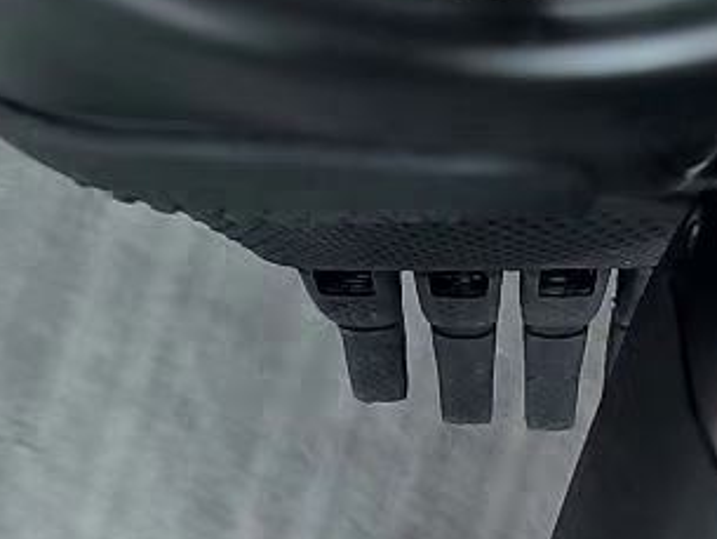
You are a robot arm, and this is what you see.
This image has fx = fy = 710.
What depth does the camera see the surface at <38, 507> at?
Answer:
56.8 cm
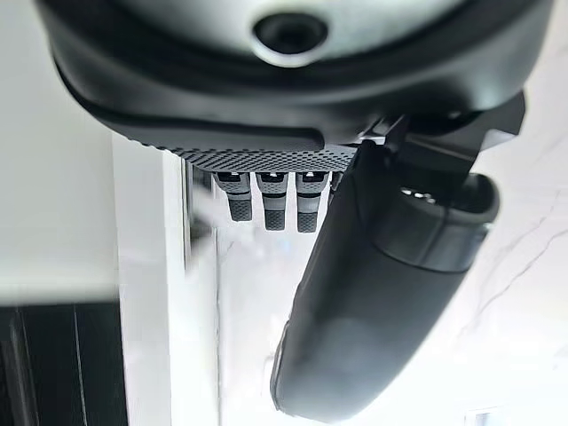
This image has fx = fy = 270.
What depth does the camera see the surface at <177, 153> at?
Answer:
7.7 cm
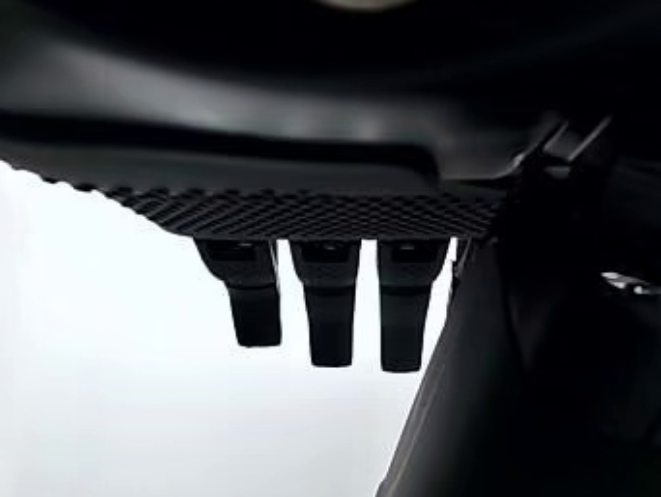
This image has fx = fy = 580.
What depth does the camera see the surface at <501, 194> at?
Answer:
7.2 cm
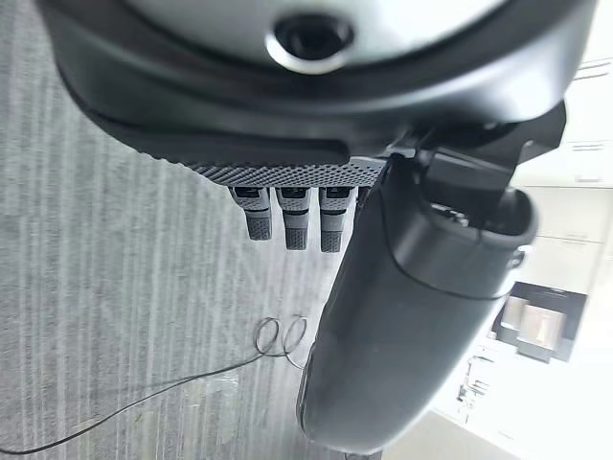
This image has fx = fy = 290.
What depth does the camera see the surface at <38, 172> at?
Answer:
44.8 cm
